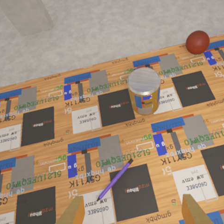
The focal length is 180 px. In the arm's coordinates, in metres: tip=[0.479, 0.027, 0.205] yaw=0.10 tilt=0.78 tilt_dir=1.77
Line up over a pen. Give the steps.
Pen: at (114, 180)
Going straight down, the gripper lands at: (145, 203)
Error right in the picture ~ -0.068 m
Error up in the picture ~ 0.046 m
Picture right, in the arm's axes = (cos(yaw), sin(yaw)) = (cos(0.10), sin(0.10)) = (0.995, 0.100)
Picture up, in the arm's axes = (-sin(yaw), cos(yaw)) = (-0.100, 0.995)
Move = error right * picture right + error up * picture up = -0.068 * (0.995, 0.100) + 0.046 * (-0.100, 0.995) = (-0.072, 0.039) m
Target = tip + move = (0.479, 0.027) + (-0.072, 0.039) = (0.407, 0.066) m
Distance to move = sqrt((-0.072)**2 + 0.039**2) = 0.082 m
Lined up already (within 0.02 m)? 0.082 >= 0.02, so no
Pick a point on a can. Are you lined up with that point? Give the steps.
Can: at (144, 90)
Going straight down, the gripper lands at: (145, 203)
Error right in the picture ~ 0.010 m
Error up in the picture ~ 0.212 m
Picture right, in the arm's axes = (cos(yaw), sin(yaw)) = (cos(0.10), sin(0.10)) = (0.995, 0.100)
Picture up, in the arm's axes = (-sin(yaw), cos(yaw)) = (-0.100, 0.995)
Move = error right * picture right + error up * picture up = 0.010 * (0.995, 0.100) + 0.212 * (-0.100, 0.995) = (-0.011, 0.212) m
Target = tip + move = (0.479, 0.027) + (-0.011, 0.212) = (0.468, 0.239) m
Distance to move = sqrt((-0.011)**2 + 0.212**2) = 0.212 m
Lined up (within 0.02 m)? 0.212 >= 0.02, so no
